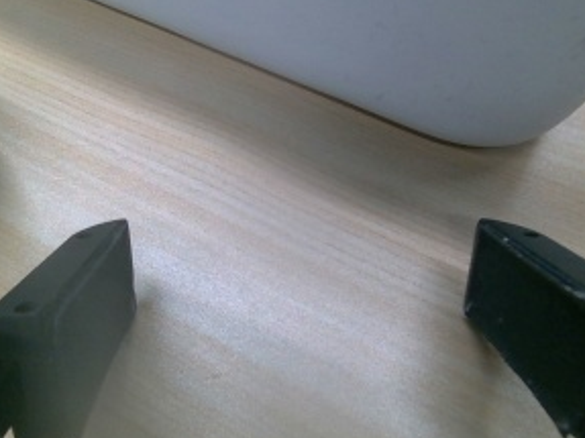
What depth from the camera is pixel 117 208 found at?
0.11 metres

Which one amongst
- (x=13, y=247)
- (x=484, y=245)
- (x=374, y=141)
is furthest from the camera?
(x=374, y=141)

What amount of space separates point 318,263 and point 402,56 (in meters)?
0.05

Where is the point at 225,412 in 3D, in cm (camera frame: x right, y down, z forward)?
(-1.4, 4.0, 9.1)

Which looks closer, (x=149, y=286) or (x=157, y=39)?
(x=149, y=286)

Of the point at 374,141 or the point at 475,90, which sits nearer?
the point at 475,90

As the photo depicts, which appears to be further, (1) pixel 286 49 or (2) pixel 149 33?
(2) pixel 149 33

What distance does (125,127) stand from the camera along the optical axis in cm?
12.5

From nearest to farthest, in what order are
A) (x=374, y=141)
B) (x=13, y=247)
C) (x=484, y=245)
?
1. (x=484, y=245)
2. (x=13, y=247)
3. (x=374, y=141)

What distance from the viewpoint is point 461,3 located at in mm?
88

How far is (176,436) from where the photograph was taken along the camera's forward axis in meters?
0.09

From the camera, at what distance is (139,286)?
103mm

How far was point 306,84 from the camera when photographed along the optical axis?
0.424 ft

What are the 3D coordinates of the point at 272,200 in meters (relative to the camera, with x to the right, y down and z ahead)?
(-0.006, -0.005, 0.116)

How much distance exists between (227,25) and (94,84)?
0.05 metres

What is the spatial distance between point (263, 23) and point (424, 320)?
85 mm

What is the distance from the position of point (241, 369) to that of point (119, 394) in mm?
26

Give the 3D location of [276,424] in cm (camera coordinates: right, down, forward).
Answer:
(-0.3, 4.2, 9.1)

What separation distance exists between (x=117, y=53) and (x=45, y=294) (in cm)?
10.3

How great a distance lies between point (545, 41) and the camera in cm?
8.6

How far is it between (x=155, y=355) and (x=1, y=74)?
4.14 inches

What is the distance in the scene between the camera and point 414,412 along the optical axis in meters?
0.09

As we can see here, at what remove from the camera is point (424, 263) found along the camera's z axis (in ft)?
0.36
